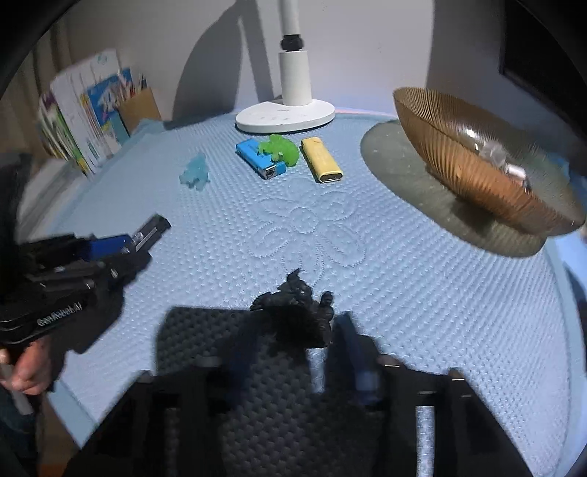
Tell me if the brown holder near (139, 111) is nearer to the camera than 200 mm. Answer in JSON.
Answer:
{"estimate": false}
So how far away from us is the amber ribbed bowl near (473, 172) in this picture in mm? Answer in JSON.
Answer:
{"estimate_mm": 115}
Guess how far point (372, 101) is from the lens. Give it in mm. Answer in JSON.
Answer:
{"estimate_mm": 328}
How far is point (201, 80) from where the picture was taken in mm? Answer in JSON.
Answer:
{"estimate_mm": 347}
What's the distance between the amber ribbed bowl near (473, 172) and the brown holder near (139, 111) in mm? Answer in JSON.
Answer:
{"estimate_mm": 610}
How distant is point (439, 179) from point (451, 334) in mm? Answer in JSON.
Answer:
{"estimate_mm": 169}
Report the depth value at point (261, 82). Give it in mm. Answer in JSON.
Answer:
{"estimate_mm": 345}
